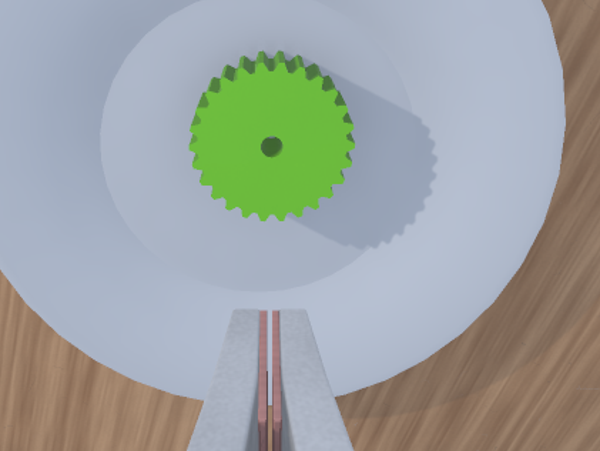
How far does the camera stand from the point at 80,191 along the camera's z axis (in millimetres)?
185

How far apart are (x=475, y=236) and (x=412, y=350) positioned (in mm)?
44

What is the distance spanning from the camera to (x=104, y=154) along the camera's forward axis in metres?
0.184

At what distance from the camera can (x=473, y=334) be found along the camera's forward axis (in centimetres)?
22.6

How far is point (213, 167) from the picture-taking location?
169 mm

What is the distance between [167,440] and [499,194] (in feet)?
0.528

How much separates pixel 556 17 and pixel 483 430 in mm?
158

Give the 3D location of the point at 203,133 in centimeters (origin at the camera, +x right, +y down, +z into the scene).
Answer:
(-2.7, -2.5, 16.5)

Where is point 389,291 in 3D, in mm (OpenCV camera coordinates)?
(30, 22, 204)

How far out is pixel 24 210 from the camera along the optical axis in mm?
179

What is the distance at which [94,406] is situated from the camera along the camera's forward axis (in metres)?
0.233

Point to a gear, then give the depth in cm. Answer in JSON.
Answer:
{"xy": [261, 116], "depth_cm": 16.3}

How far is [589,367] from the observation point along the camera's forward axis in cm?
23.6

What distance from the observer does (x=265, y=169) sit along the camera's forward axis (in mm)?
170

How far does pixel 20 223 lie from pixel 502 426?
19.8 centimetres
